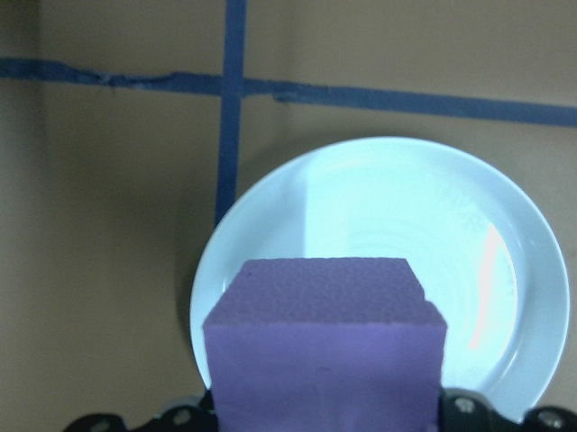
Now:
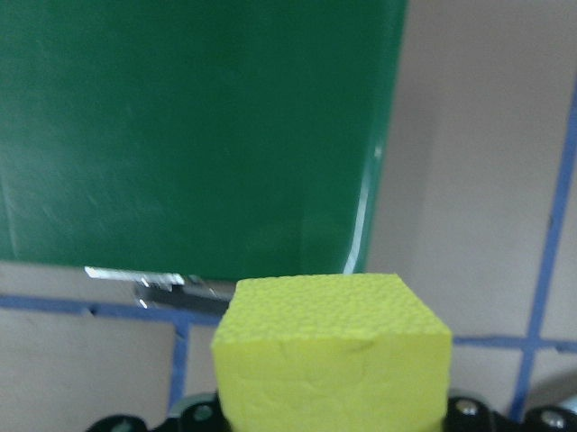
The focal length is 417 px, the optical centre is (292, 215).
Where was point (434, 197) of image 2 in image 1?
out of view
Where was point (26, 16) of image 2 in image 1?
out of view
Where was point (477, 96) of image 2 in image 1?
out of view
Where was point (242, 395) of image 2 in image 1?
moved
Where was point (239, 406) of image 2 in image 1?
moved
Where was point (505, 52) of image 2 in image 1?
out of view
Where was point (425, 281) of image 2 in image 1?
out of view
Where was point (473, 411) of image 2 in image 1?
on the gripper
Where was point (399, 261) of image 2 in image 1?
out of view
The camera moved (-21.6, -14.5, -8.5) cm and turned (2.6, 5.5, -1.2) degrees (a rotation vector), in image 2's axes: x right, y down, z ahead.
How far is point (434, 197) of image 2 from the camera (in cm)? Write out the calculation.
In image 1: out of view, so can't triangulate
Depth ≈ 26.8 cm
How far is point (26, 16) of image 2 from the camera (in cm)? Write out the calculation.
In image 1: out of view, so can't triangulate
Depth ≈ 17.5 cm
